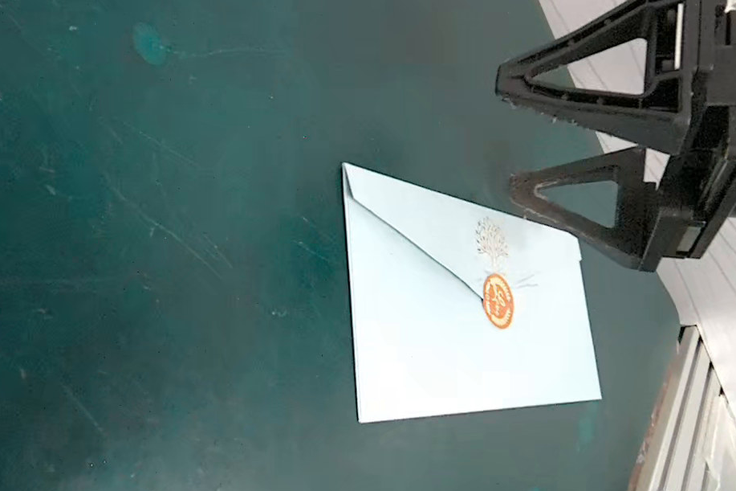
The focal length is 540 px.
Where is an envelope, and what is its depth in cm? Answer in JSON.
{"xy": [473, 337], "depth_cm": 28.8}
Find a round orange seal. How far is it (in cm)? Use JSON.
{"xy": [495, 290], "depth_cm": 31.1}
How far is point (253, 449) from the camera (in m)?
0.186
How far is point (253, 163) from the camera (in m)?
0.214
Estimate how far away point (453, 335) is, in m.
0.276
